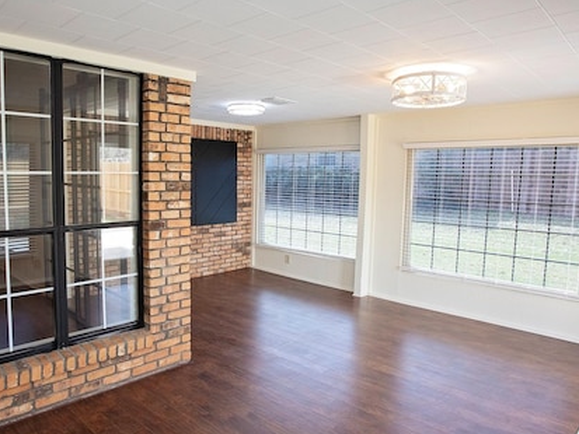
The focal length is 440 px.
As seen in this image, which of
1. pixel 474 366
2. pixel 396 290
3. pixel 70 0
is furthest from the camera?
pixel 396 290

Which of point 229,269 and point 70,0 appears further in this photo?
point 229,269

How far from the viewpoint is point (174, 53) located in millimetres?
2972

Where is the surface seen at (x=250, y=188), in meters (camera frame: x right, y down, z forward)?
(-0.71, -0.50, 7.64)

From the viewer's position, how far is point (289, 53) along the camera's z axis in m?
2.98

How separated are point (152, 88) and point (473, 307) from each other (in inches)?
169

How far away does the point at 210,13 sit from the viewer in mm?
2215

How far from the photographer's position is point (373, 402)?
130 inches

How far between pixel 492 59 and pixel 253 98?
7.82ft

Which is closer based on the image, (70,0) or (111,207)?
(70,0)

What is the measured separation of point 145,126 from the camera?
3301mm

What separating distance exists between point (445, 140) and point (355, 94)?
1.55 m

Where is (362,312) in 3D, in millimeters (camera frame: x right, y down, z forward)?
(850, 1154, 5428)

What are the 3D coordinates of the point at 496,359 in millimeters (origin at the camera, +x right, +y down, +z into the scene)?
(1852, 1289, 4226)

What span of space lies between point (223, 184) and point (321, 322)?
123 inches

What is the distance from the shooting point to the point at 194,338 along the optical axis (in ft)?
14.2

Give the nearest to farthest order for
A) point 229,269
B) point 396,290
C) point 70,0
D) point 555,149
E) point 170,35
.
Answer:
point 70,0 < point 170,35 < point 555,149 < point 396,290 < point 229,269

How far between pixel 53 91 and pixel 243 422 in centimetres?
256

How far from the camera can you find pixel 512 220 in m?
5.11

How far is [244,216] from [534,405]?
509 centimetres

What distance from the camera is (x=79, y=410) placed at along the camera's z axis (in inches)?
113

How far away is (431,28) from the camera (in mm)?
2502

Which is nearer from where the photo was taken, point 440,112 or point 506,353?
point 506,353
